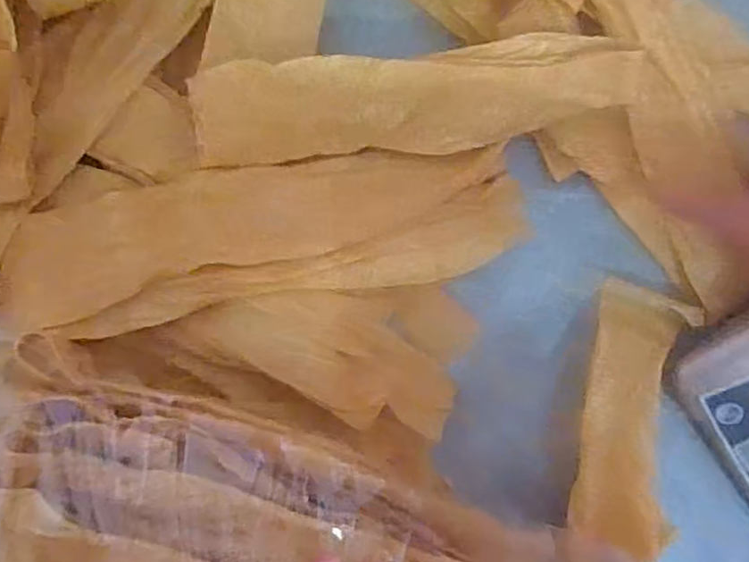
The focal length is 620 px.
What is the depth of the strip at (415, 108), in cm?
46.6
